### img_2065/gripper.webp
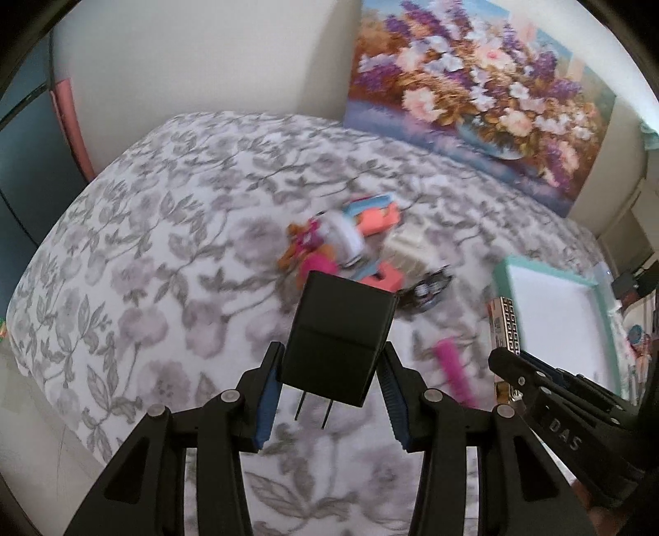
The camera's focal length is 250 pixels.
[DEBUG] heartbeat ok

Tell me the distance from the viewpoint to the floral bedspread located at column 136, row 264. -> It's 24.7 cm away.
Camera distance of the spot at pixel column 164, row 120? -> That's 55.8 cm.
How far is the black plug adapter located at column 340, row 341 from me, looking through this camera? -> The camera is 9.9 cm from the black plug adapter located at column 340, row 341.
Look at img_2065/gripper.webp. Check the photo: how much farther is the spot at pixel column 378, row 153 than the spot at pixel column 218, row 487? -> Depth difference is 36.7 cm.
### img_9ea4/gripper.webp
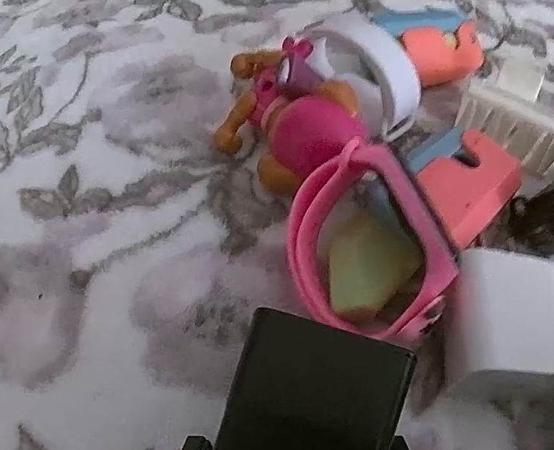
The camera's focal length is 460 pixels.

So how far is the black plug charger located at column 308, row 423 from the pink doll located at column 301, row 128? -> It's about 10.0 cm.
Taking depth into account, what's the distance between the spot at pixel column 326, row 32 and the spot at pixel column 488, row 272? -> 11.5 cm or so.
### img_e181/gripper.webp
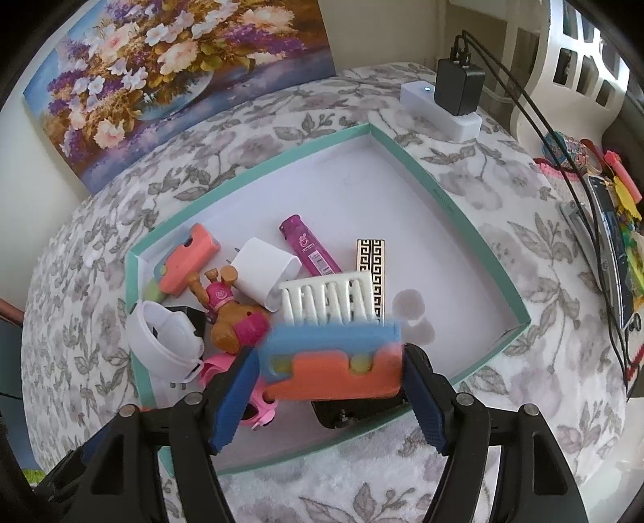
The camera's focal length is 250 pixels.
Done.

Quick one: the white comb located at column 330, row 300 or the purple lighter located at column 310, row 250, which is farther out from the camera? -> I think the purple lighter.
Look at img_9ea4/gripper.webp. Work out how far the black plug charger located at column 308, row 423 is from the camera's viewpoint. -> It's roughly 9.2 cm from the lens.
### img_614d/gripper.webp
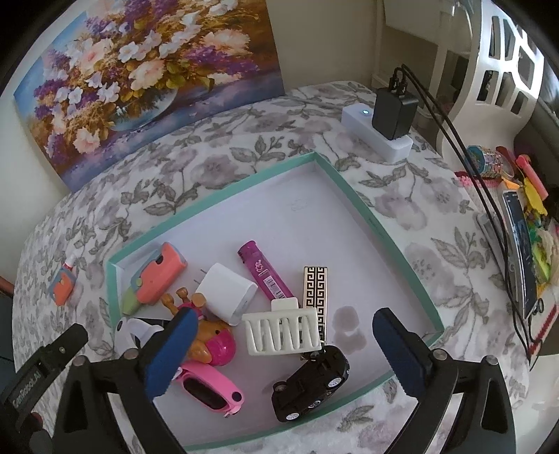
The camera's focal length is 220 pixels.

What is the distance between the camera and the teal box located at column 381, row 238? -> Maybe 18.7 cm.
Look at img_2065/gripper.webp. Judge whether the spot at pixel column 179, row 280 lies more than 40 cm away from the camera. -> nope
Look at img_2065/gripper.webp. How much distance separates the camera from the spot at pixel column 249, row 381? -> Somewhere near 8.4 cm.
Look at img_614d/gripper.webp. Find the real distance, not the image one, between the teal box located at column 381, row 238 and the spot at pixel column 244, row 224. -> Roughly 14.1 cm.
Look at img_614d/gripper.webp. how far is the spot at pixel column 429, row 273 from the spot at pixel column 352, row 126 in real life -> That's roughly 23.1 cm.
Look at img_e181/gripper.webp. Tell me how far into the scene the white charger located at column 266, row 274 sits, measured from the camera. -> The white charger located at column 266, row 274 sits about 16.5 cm away.
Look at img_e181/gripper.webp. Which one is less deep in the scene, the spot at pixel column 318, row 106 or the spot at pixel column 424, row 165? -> The spot at pixel column 424, row 165 is closer to the camera.
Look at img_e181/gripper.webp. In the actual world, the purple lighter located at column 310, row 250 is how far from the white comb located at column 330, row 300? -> Around 6.7 cm, point to point.
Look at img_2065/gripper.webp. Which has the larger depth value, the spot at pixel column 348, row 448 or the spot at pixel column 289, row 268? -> The spot at pixel column 289, row 268 lies farther out.
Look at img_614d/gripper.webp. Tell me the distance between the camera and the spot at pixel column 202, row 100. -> The camera is 31.9 cm from the spot at pixel column 202, row 100.
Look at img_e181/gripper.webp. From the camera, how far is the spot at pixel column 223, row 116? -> Approximately 32.2 cm.
